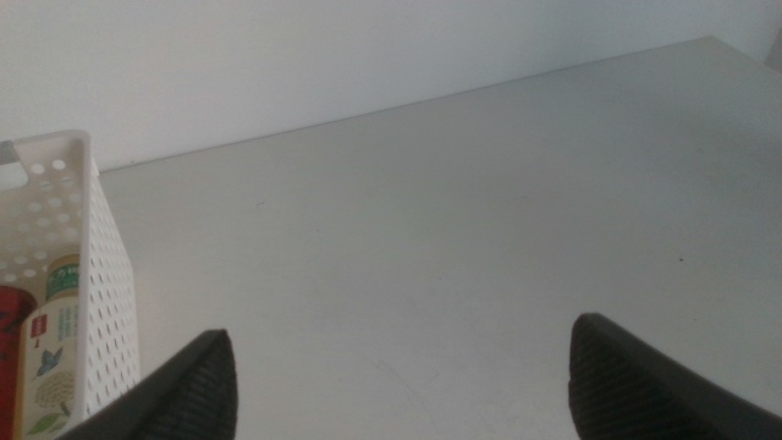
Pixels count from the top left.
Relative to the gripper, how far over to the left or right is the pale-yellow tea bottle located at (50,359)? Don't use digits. Left: two hundred thirty millimetres
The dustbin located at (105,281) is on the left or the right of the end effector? Left
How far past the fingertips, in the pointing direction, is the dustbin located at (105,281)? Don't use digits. Two hundred thirty-two millimetres
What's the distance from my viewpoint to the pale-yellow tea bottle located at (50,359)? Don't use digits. Three hundred sixty-nine millimetres
